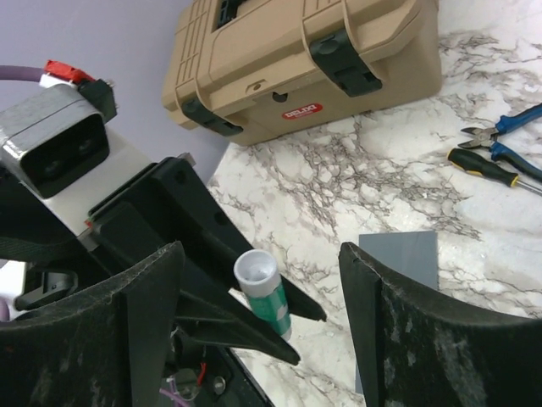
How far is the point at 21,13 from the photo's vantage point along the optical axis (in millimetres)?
514

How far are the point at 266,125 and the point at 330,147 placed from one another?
12.8 centimetres

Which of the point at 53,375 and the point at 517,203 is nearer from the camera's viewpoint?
the point at 53,375

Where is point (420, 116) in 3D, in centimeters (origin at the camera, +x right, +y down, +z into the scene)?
(22.2, -13.5, 49.8)

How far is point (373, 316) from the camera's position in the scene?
0.099 metres

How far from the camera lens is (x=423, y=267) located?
43.8cm

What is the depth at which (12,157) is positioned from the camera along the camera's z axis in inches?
5.31

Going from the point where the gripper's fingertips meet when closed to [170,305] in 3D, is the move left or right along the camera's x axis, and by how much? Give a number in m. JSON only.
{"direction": "left", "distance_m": 0.035}

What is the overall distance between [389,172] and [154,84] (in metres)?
0.492

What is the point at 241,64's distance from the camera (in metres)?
0.467

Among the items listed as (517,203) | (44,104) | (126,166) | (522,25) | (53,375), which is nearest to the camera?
(53,375)

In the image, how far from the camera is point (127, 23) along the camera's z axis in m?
0.601

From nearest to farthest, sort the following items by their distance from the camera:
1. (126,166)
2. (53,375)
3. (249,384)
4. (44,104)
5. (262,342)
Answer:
(53,375)
(44,104)
(262,342)
(126,166)
(249,384)

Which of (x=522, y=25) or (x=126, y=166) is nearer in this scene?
(x=126, y=166)

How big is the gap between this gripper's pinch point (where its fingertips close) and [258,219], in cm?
51.1

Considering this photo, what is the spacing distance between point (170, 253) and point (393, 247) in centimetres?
40.2

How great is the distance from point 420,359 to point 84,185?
0.176 meters

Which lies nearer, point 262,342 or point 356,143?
point 262,342

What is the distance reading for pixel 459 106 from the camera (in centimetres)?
46.5

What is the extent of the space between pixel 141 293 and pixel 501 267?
1.380 ft

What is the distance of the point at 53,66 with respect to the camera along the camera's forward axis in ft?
0.537

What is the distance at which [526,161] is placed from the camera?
383 mm

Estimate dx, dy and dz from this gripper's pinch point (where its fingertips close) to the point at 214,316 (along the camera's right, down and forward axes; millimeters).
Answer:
(-26, 40, 29)

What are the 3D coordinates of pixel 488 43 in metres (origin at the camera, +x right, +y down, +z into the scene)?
(0.303, -0.229, 0.462)

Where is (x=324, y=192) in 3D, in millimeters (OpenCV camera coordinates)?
(88, -22, 574)

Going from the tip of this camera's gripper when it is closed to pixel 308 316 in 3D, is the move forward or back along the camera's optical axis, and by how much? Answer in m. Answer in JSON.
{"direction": "forward", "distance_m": 0.034}

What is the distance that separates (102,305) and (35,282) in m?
0.259
